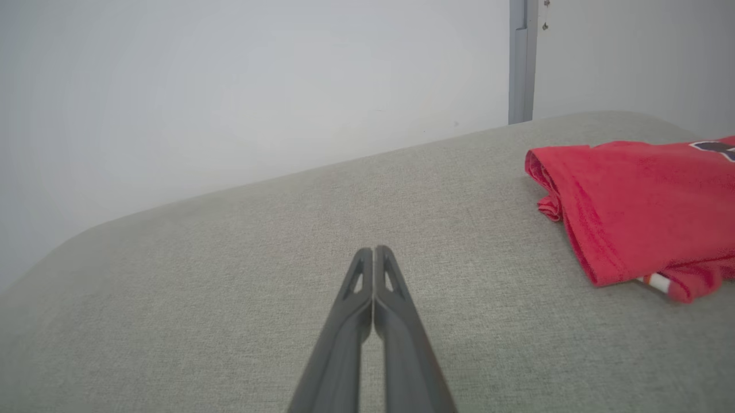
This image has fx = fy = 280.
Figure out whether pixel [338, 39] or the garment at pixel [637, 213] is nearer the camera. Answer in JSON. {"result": "garment at pixel [637, 213]"}
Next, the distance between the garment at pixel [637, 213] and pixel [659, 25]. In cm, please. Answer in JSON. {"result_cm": 63.9}
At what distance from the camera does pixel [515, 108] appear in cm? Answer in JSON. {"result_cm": 59.8}
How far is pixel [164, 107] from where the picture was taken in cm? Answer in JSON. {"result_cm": 59.7}
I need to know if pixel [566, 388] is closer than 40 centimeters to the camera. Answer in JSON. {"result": true}
